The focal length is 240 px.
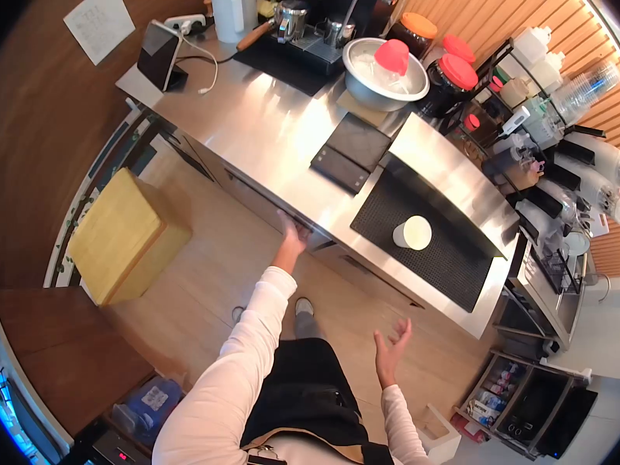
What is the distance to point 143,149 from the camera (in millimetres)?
1027

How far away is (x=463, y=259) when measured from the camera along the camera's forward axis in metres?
0.558

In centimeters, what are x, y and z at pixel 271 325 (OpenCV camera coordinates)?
(-6.2, 14.6, 35.3)

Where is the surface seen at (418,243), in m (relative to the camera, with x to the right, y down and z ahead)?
(0.229, 0.023, 0.466)

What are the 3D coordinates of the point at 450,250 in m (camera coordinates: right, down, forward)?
(0.375, 0.049, 0.559)

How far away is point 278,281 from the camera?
17.01 inches

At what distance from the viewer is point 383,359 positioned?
471 millimetres

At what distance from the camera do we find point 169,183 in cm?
121.9

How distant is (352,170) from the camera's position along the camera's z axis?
0.526m

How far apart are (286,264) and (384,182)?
0.306 meters

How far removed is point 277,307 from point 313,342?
451 millimetres

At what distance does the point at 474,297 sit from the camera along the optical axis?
54.0 cm

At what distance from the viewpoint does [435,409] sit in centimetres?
121.2

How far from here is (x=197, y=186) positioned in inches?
49.27
